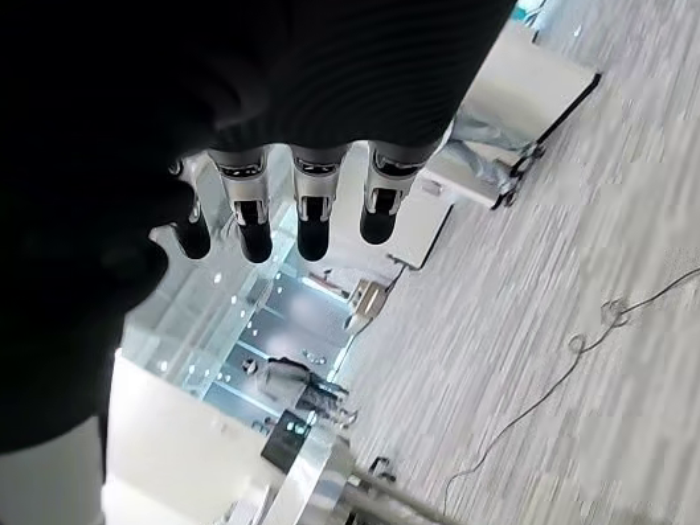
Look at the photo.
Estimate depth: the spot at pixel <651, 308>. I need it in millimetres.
1116 millimetres
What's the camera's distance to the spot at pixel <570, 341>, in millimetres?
1326 millimetres
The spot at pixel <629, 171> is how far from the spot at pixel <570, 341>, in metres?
0.665 metres
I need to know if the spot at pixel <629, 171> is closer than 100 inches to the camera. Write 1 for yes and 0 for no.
1
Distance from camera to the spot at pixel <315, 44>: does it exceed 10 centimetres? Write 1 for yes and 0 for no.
0
